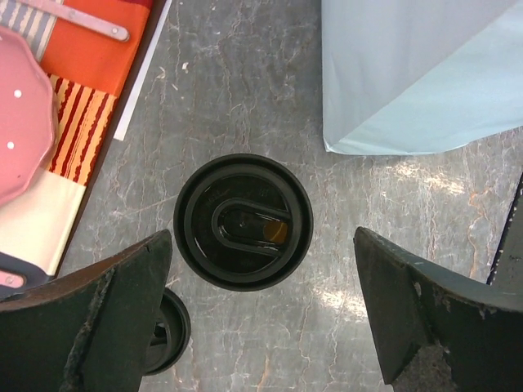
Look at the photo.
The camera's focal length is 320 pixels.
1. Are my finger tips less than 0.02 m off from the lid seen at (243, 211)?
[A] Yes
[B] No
[B]
